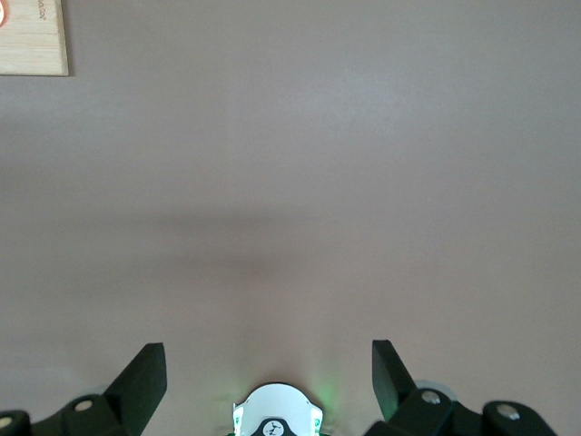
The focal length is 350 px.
Input: which one closer to camera, the spot at pixel <487, 39> or the spot at pixel <113, 275>?
Output: The spot at pixel <487, 39>
Input: What distance separates the spot at pixel <527, 416> from the camera?
Output: 3.7 inches
Input: Give me the depth of the spot at pixel <114, 198>.
Output: 26.0 inches
Input: Estimate depth: the spot at pixel <483, 322>.
Output: 27.3 inches
Input: Range to the spot at pixel <524, 333>?
Output: 27.4 inches
